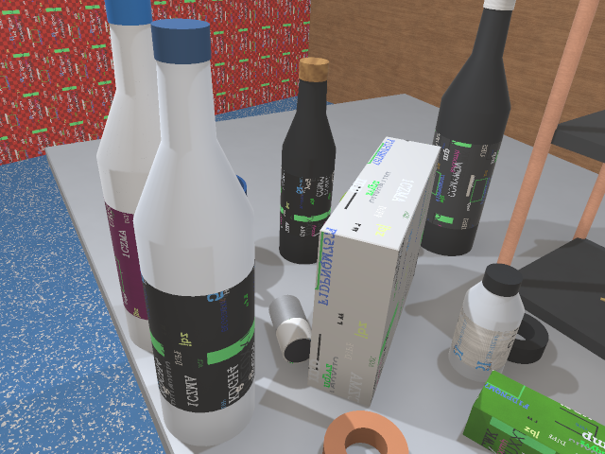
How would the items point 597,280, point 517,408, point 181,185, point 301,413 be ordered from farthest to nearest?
1. point 597,280
2. point 301,413
3. point 517,408
4. point 181,185

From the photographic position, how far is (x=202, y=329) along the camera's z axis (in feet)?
1.045

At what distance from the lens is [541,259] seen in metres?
0.600

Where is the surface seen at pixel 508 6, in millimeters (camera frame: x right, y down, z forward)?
(205, -220, 490)

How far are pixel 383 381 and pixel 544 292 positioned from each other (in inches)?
8.99

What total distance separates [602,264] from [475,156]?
0.217 metres

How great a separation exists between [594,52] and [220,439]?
2.724m

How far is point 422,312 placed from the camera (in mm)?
527

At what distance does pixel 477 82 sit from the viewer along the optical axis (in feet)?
1.710

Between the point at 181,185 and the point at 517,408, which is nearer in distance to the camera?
the point at 181,185

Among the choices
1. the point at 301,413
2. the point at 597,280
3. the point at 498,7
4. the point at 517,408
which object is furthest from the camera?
the point at 597,280

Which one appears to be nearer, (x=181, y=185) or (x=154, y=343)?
(x=181, y=185)

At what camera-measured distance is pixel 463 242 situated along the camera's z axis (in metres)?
0.614

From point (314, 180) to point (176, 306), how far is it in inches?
10.33

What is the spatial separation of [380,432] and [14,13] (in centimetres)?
274.2

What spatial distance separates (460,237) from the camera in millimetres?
608

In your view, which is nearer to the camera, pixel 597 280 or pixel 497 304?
pixel 497 304

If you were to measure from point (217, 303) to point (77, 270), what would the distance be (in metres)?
1.778

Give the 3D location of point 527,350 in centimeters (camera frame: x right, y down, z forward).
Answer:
(21.1, 11.6, 46.2)

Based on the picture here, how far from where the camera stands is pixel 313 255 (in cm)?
58.7

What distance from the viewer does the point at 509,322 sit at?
0.412 metres

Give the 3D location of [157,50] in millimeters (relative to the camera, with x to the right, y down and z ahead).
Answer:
(-74, -90, 252)

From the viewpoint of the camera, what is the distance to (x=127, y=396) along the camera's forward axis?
1406 mm
